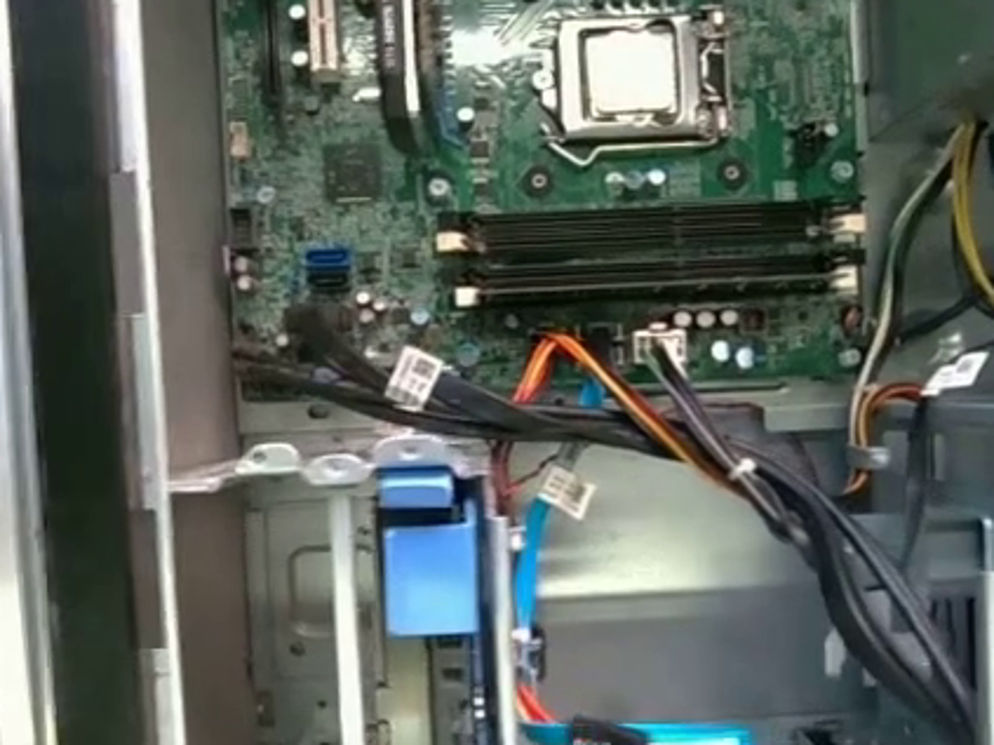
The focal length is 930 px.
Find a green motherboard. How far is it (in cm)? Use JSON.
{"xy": [541, 92], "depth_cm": 35.8}
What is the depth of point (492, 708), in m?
0.23
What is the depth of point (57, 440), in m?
0.20
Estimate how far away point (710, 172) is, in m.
0.36
